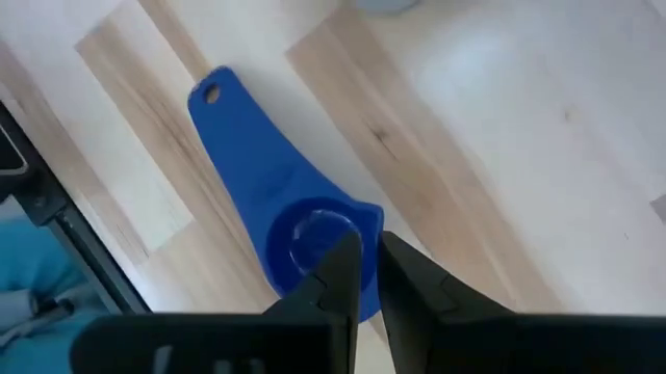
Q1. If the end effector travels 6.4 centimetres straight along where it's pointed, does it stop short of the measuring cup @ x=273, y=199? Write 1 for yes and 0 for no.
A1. 0

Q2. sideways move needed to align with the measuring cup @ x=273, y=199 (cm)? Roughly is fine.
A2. 4 centimetres to the left

